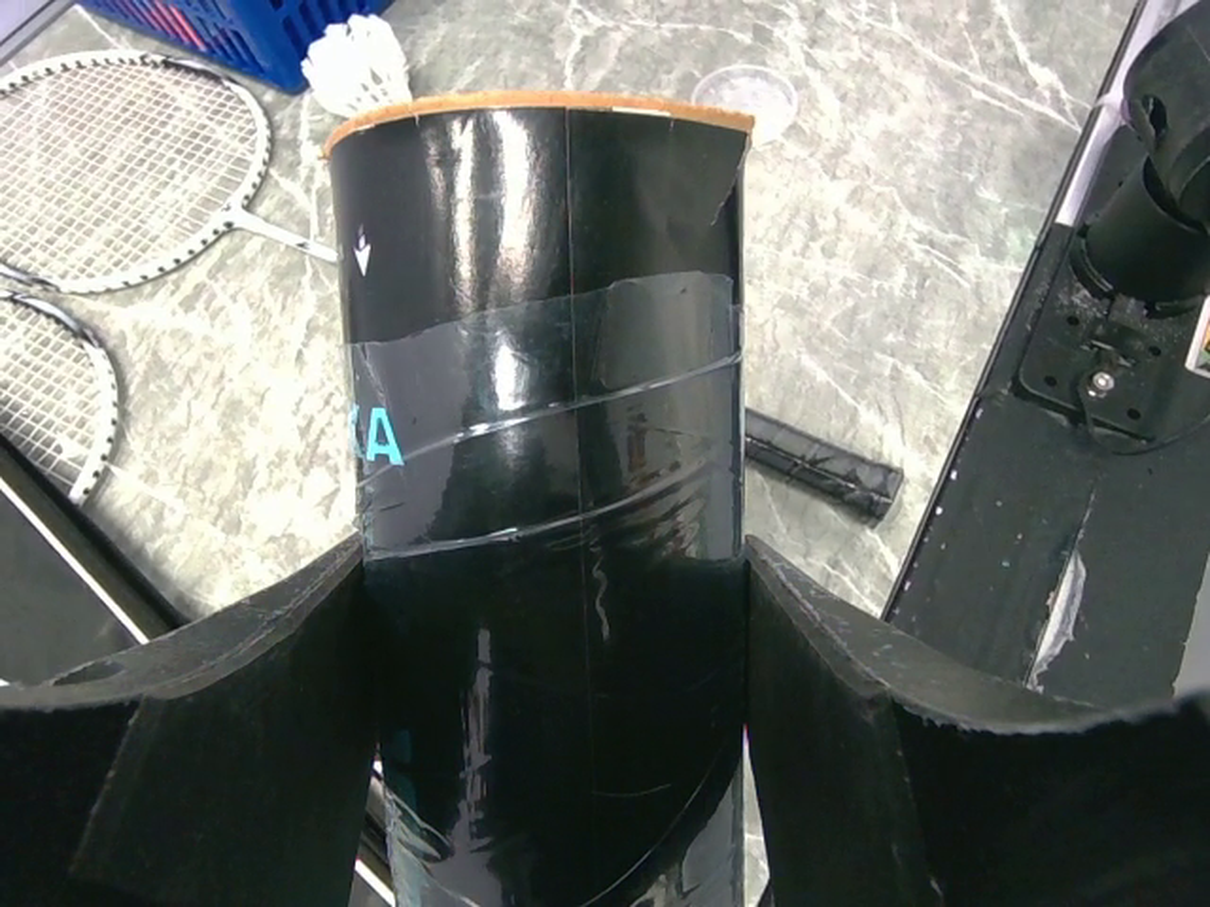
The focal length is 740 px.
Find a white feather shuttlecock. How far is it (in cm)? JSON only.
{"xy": [354, 67], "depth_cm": 44.4}
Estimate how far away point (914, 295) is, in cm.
40.3
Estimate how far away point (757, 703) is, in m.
0.12
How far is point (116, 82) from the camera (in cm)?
52.3
